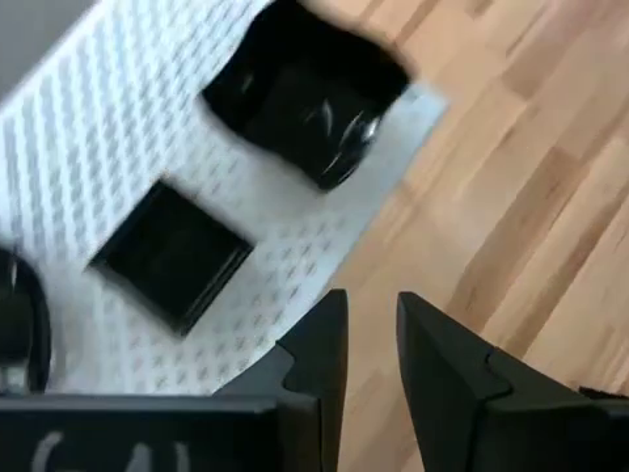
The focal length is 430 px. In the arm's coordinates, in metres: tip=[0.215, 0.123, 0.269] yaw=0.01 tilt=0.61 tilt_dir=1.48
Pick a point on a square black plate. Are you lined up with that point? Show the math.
Square black plate: pixel (173, 255)
Going straight down, the gripper lands at: (333, 339)
Gap right in the image ≈ -0.092 m
Gap up in the image ≈ 0.039 m
Image right, in the arm's axes = (cos(yaw), sin(yaw)) = (cos(0.01), sin(0.01)) = (1.000, 0.010)
Image up, in the arm's axes = (-sin(yaw), cos(yaw)) = (-0.010, 1.000)
Move = gap right × image right + gap up × image up = -0.092 × (1.000, 0.010) + 0.039 × (-0.010, 1.000) = (-0.092, 0.038) m
New position = tip + move = (0.215, 0.123) + (-0.092, 0.038) = (0.123, 0.161) m
Distance to move = √((-0.092)² + 0.038²) = 0.100 m
Lined up (within 0.02 m)? 0.100 ≥ 0.02, so no
